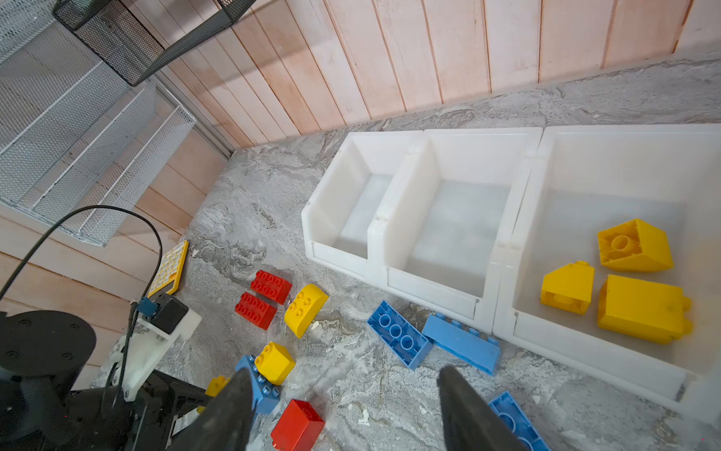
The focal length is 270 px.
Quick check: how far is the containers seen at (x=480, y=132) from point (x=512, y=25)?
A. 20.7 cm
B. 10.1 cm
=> A.
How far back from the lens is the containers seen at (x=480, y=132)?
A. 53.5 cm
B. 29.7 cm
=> B.
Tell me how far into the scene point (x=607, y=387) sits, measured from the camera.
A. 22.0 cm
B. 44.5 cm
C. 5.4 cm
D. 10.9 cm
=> A.
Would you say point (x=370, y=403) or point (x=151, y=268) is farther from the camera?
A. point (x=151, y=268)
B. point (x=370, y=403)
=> A.
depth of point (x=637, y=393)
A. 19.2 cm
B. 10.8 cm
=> A.
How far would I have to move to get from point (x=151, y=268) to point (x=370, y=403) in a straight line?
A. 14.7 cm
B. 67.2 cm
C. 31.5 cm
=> B.
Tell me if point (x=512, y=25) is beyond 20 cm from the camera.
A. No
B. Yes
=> B.
